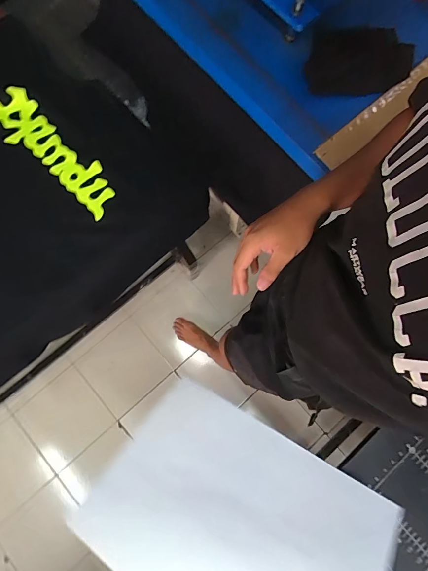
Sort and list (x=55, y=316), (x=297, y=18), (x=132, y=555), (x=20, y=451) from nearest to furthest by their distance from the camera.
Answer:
(x=132, y=555) < (x=297, y=18) < (x=55, y=316) < (x=20, y=451)

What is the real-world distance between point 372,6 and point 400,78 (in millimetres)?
134

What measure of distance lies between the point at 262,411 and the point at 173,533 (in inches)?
39.01

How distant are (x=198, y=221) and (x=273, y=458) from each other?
0.492 metres

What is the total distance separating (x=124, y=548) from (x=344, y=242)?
509 mm

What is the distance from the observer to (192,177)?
708 mm

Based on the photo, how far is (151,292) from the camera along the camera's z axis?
1.539m

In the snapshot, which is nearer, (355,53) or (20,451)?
(355,53)

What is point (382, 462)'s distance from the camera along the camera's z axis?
1.933 ft

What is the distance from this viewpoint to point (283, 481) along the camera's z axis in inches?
21.81

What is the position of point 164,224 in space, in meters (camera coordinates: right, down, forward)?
(-0.105, -0.131, 0.721)

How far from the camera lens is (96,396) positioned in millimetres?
1460

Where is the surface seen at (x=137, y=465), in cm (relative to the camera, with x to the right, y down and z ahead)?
(-12.8, 29.9, 55.8)

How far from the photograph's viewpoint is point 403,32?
0.579 metres

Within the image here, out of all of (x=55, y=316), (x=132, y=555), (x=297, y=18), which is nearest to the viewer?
(x=132, y=555)

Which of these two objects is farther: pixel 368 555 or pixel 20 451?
pixel 20 451

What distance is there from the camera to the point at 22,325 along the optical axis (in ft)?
2.181

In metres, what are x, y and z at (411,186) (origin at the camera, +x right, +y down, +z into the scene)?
(0.166, -0.083, 0.282)

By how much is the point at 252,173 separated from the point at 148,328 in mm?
1021

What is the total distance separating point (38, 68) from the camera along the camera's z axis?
0.688 metres

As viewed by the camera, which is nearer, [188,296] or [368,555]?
[368,555]

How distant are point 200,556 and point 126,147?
2.366ft

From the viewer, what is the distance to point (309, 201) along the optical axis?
0.409 meters
